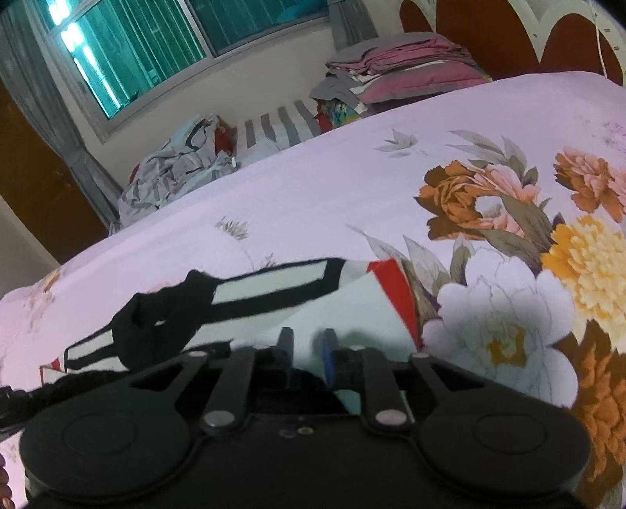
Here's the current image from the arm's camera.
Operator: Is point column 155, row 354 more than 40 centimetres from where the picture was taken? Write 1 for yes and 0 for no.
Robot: 0
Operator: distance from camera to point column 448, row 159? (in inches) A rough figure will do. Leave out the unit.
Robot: 11
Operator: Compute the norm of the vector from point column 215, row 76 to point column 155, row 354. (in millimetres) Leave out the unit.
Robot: 1684
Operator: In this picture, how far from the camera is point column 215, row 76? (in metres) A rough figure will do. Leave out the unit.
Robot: 1.37
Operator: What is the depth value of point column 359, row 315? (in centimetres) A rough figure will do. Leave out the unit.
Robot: 20
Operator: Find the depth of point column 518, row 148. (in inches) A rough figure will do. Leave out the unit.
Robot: 10
